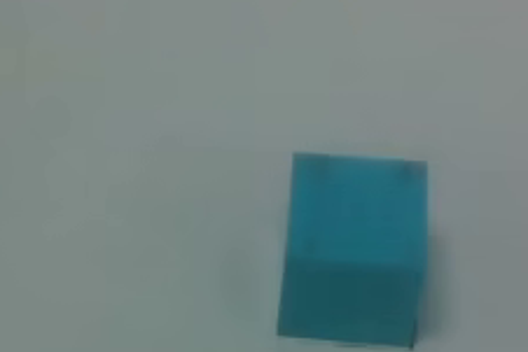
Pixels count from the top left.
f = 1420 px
<question>Would turning the camera to the left make the blue block at (356,227) drift toward the edge of the frame?</question>
<answer>Yes.</answer>
<question>To slip past the blue block at (356,227) without contact, should the gripper travel along the right or left part of the frame?</question>
<answer>Left.</answer>
